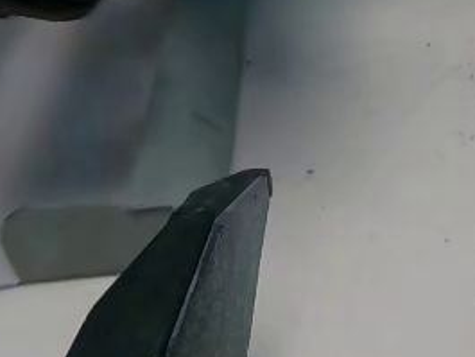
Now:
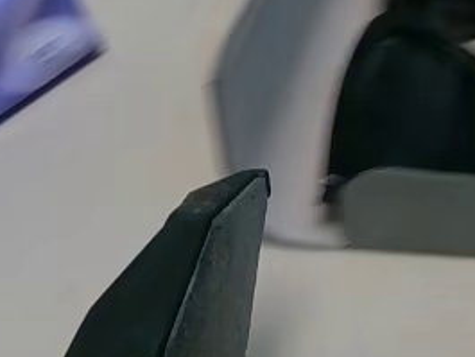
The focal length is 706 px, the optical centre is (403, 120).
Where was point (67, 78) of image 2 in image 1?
out of view
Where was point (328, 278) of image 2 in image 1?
[3, 319]
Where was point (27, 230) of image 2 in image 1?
out of view
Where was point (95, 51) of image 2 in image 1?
out of view
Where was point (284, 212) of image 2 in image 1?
out of view
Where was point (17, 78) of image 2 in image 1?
out of view
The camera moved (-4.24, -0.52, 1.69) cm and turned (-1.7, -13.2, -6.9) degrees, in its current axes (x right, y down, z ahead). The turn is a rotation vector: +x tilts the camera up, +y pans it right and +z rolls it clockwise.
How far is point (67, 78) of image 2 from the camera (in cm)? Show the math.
Same point in image 1: out of view, so can't triangulate
Depth by eye ≈ 24.7 cm
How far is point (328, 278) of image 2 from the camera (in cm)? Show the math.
Same point in image 1: (3, 319)
Lens distortion: too large to triangulate
Depth by eye ≈ 17.2 cm
